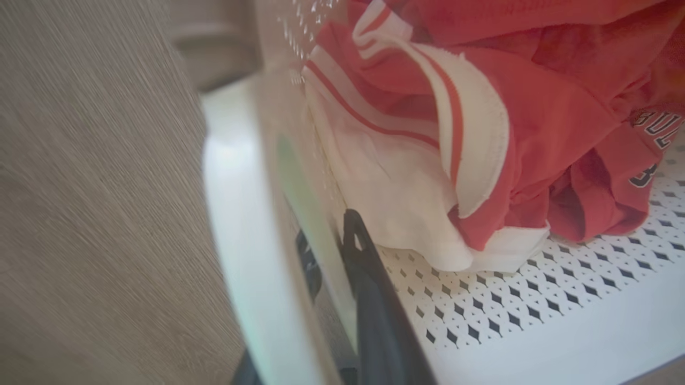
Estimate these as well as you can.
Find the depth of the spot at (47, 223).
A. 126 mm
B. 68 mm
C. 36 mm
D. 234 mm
D.
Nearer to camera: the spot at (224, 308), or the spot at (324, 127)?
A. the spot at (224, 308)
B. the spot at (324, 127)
B.
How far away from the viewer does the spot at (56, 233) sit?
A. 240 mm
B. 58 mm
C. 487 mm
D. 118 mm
A.
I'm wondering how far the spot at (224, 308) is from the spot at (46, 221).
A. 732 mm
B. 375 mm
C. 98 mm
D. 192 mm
D.
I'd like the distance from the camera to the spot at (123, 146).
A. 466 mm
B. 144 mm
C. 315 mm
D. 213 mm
D.
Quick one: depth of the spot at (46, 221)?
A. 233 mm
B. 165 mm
A.
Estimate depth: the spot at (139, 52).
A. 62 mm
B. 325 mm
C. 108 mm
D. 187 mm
D.
